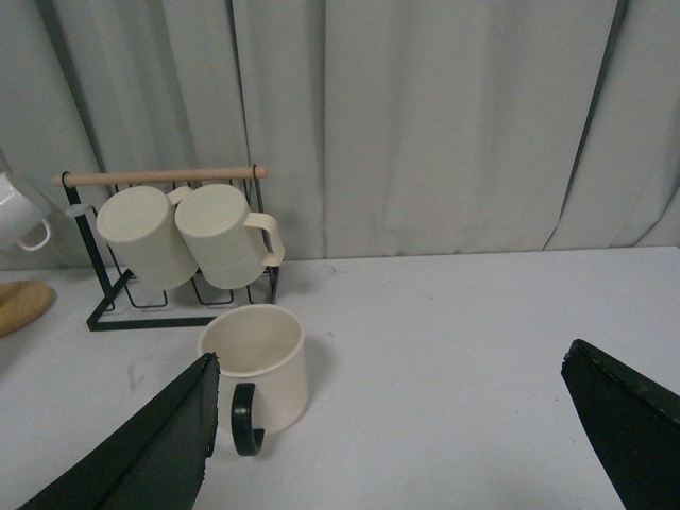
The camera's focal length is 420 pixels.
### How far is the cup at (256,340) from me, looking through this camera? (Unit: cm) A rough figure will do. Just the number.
44

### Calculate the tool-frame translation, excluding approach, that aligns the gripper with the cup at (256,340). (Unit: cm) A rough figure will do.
left by 10, down by 22

